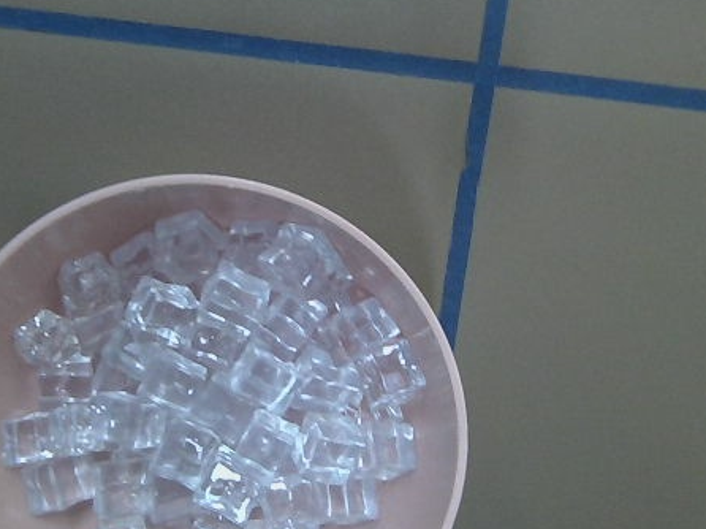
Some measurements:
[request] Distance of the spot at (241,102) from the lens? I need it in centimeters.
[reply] 35.0
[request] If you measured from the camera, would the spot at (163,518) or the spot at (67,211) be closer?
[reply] spot at (67,211)
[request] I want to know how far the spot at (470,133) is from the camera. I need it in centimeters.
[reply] 36.0
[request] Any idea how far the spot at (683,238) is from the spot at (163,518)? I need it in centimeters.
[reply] 28.1
